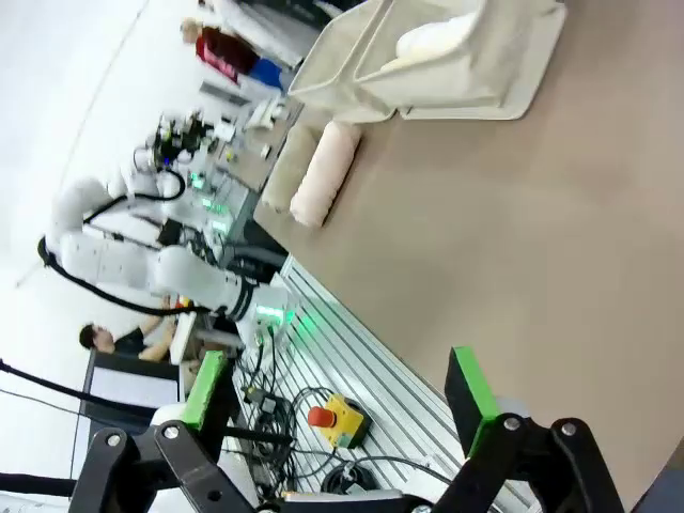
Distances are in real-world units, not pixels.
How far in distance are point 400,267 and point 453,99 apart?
9.35 inches

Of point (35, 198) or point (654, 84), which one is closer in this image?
point (654, 84)

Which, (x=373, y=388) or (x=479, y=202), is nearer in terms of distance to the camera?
(x=479, y=202)

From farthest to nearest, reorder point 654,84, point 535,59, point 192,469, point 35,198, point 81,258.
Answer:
1. point 35,198
2. point 81,258
3. point 535,59
4. point 654,84
5. point 192,469

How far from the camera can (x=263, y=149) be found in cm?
202.7

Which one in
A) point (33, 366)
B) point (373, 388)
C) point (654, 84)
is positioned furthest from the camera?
point (33, 366)

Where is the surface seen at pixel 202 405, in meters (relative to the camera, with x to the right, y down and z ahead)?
(-0.040, 0.041, 0.102)

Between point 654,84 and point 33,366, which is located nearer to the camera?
point 654,84

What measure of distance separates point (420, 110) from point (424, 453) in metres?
0.55

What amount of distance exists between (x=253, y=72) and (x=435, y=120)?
3.10 metres

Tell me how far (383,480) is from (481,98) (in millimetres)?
599

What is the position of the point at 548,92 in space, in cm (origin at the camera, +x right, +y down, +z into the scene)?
(25.3, -21.1, 39.8)

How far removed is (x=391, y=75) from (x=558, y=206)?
28.6cm

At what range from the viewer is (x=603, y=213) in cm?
30.6

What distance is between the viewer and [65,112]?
361.4 cm

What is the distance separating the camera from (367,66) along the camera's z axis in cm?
59.2

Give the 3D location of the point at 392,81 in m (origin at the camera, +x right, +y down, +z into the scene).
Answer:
(0.070, -0.256, 0.500)

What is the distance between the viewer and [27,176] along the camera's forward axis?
3.57 m

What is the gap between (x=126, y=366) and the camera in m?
1.19

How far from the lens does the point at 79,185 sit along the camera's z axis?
866 millimetres

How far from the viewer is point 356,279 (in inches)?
23.92

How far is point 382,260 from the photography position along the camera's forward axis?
56.9cm

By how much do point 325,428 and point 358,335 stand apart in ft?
0.69
